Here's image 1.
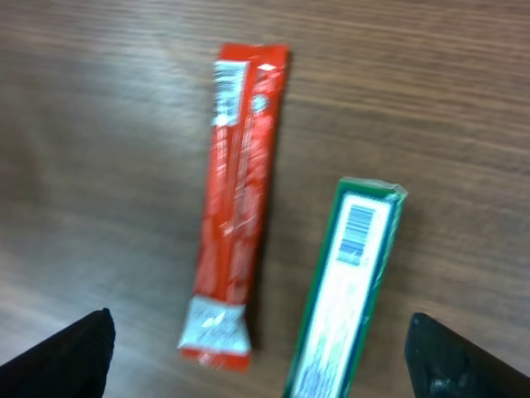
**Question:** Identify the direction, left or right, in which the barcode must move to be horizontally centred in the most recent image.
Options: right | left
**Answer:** left

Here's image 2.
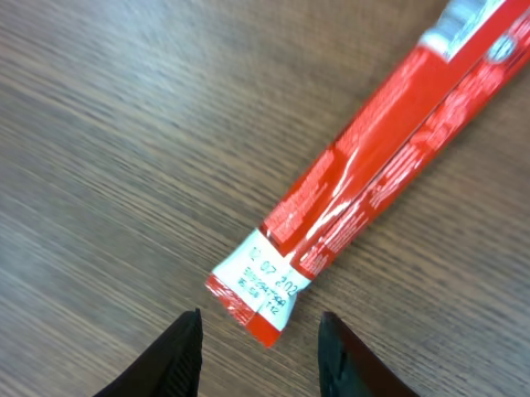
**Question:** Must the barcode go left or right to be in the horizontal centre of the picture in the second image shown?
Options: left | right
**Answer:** left

